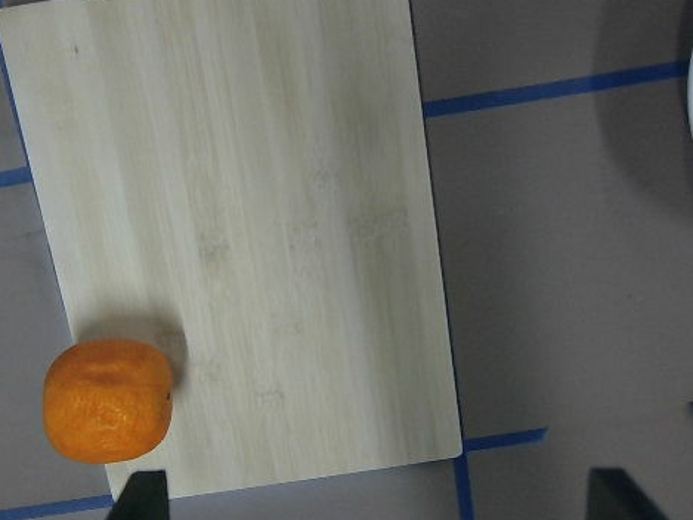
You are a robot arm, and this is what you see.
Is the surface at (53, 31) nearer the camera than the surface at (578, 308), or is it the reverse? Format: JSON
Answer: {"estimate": "surface at (53, 31)"}
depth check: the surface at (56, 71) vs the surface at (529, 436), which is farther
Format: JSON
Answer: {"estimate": "surface at (529, 436)"}
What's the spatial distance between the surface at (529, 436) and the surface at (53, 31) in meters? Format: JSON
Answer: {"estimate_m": 0.409}
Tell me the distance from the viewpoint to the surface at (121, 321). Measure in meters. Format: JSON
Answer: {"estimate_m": 0.441}
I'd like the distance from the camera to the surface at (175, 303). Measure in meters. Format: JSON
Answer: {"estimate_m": 0.440}
